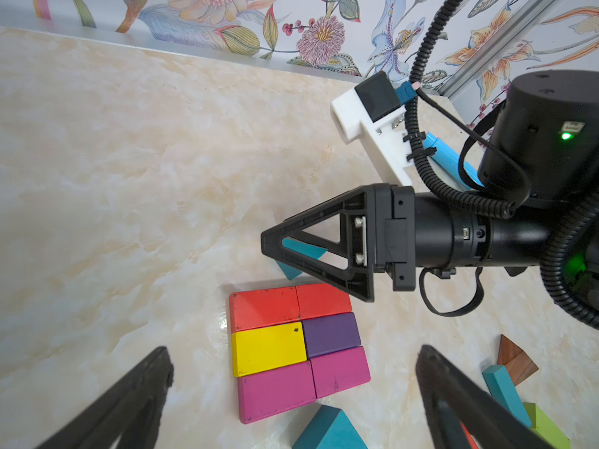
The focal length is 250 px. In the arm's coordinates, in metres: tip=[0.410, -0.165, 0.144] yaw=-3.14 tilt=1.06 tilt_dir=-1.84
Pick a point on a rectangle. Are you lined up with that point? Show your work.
Rectangle: pixel (277, 390)
Where the gripper would land if lowered vertically: (223, 368)
Error right in the picture ~ 0.041 m
Error up in the picture ~ -0.014 m
Picture right, in the arm's axes = (cos(yaw), sin(yaw)) = (cos(-3.14), sin(-3.14)) = (-1.000, -0.002)
Picture up, in the arm's axes = (-sin(yaw), cos(yaw)) = (0.002, -1.000)
Move = error right * picture right + error up * picture up = 0.041 * (-1.000, -0.002) + (-0.014) * (0.002, -1.000) = (-0.041, 0.014) m
New position = tip + move = (0.410, -0.165) + (-0.041, 0.014) = (0.369, -0.151) m
Distance to move = sqrt((-0.041)**2 + 0.014**2) = 0.043 m
Lined up (within 0.02 m)? 0.043 >= 0.02, so no
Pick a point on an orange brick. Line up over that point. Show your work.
Orange brick: pixel (260, 307)
Where the gripper would land if lowered vertically: (223, 368)
Error right in the picture ~ 0.022 m
Error up in the picture ~ 0.042 m
Picture right, in the arm's axes = (cos(yaw), sin(yaw)) = (cos(-3.14), sin(-3.14)) = (-1.000, -0.002)
Picture up, in the arm's axes = (-sin(yaw), cos(yaw)) = (0.002, -1.000)
Move = error right * picture right + error up * picture up = 0.022 * (-1.000, -0.002) + 0.042 * (0.002, -1.000) = (-0.022, -0.042) m
New position = tip + move = (0.410, -0.165) + (-0.022, -0.042) = (0.388, -0.207) m
Distance to move = sqrt((-0.022)**2 + (-0.042)**2) = 0.047 m
Already lined up (within 0.02 m)? 0.047 >= 0.02, so no
